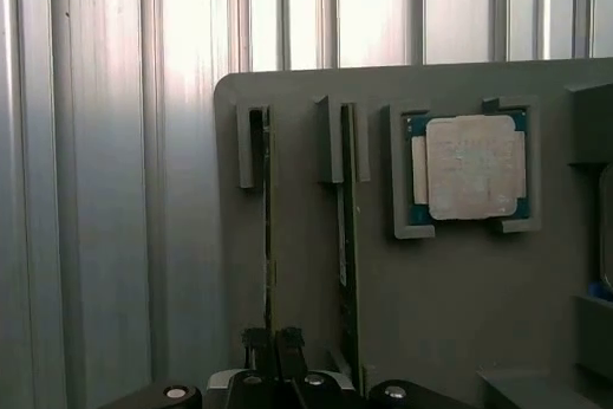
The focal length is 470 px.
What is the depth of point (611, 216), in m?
0.197
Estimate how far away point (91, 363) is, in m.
0.212
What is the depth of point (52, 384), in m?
0.212
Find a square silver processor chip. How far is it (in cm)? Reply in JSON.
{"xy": [475, 151], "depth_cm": 19.3}
